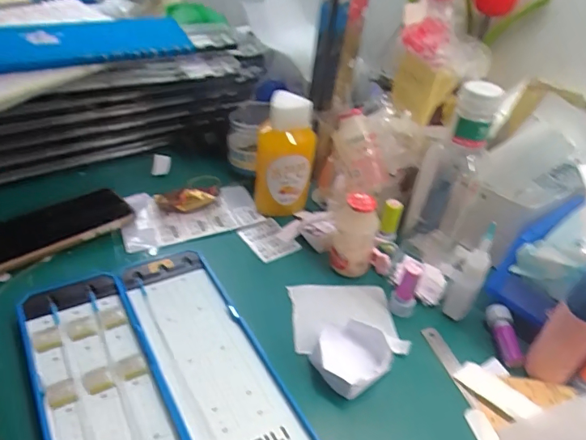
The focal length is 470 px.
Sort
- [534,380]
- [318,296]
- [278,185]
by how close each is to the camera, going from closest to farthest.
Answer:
[534,380] < [318,296] < [278,185]

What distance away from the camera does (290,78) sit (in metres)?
0.725

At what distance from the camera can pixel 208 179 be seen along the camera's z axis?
638mm

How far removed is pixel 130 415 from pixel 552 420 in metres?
0.331

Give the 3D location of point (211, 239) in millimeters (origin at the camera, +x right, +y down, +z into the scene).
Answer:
(-96, 22, 548)

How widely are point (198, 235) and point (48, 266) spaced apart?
0.160 metres

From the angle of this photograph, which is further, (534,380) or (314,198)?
(314,198)

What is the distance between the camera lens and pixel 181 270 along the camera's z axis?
1.608 ft

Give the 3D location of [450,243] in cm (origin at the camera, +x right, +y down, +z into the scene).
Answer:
(18.4, 2.7, 54.5)

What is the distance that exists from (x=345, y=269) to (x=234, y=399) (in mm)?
190

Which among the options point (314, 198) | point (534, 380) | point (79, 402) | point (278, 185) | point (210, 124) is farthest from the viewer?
point (210, 124)

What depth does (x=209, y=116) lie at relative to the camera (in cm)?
70.2

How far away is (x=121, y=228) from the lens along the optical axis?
0.526 m

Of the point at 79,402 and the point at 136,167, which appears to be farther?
the point at 136,167

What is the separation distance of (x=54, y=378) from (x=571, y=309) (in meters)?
0.428

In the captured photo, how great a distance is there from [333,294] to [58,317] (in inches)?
10.61

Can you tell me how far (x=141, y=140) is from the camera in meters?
0.663

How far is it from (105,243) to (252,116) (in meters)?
0.281

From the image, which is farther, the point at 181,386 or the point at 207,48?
the point at 207,48

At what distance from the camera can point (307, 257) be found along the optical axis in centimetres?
53.9

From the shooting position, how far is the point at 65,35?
0.509 meters

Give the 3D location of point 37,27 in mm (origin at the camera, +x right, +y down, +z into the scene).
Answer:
(-278, -209, 506)

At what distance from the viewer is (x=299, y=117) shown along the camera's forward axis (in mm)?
540
